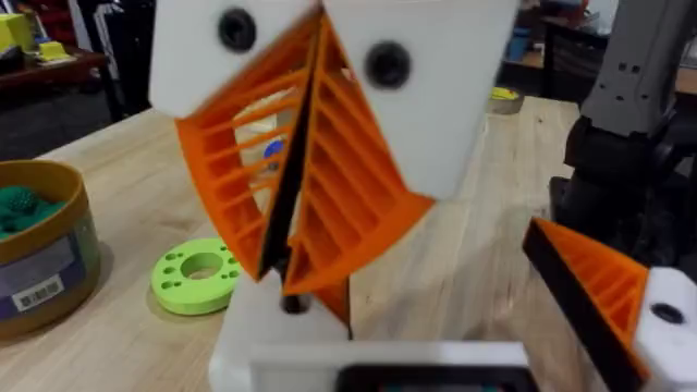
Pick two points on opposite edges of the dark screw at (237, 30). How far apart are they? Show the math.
True size ≈ 1.1 cm
Opposite edges: (219, 30), (255, 30)
Size in pixels = 255 - 219 = 36 px
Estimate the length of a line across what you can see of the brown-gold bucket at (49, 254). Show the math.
True size ≈ 14.5 cm
Opposite edges: (50, 161), (50, 321)
Size in pixels = 321 - 161 = 160 px
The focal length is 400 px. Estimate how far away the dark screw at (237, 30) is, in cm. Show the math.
Depth = focal length * true size / size in pixels = 400 * 1.1 / 36 = 12.2 cm
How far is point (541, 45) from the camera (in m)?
1.89
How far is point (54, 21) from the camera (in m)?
3.14
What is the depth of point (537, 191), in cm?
54.7
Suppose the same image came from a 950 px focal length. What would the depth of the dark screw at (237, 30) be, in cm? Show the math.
Depth = focal length * true size / size in pixels = 950 * 1.1 / 36 = 29.0 cm
